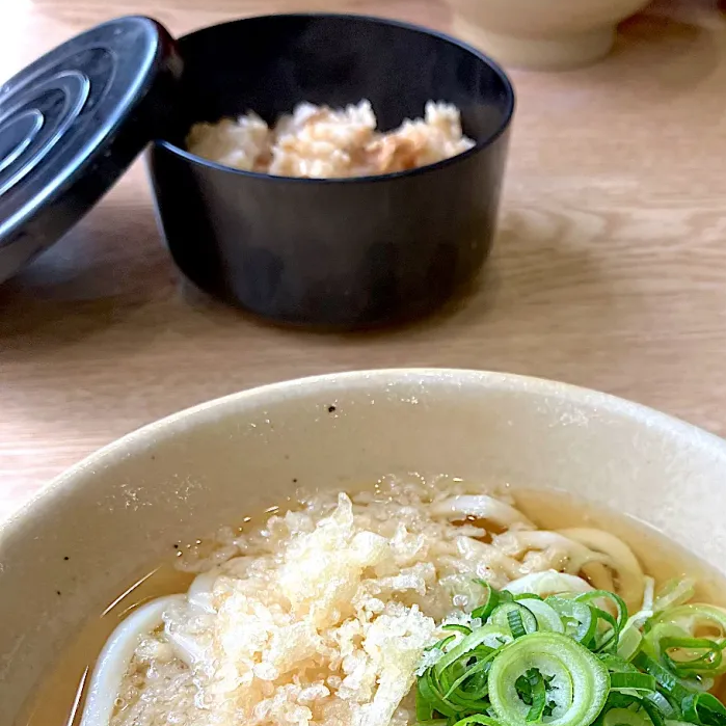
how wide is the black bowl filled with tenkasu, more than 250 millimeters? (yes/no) no
